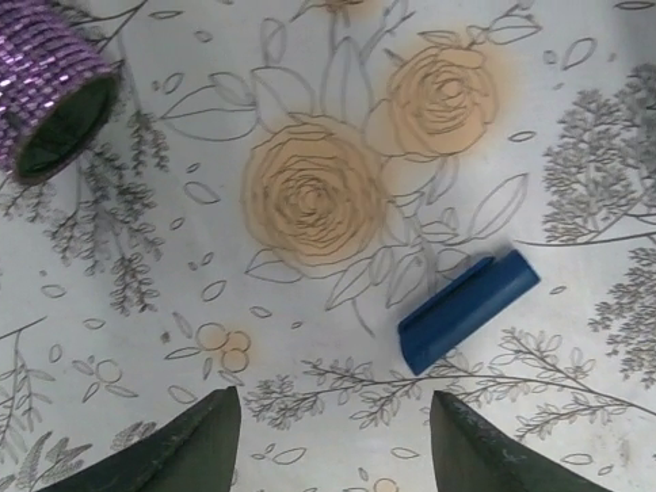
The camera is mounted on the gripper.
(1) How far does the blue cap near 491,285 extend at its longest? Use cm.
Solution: 4.0 cm
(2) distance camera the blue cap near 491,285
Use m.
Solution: 0.151 m
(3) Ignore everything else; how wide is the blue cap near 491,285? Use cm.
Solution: 1.4 cm
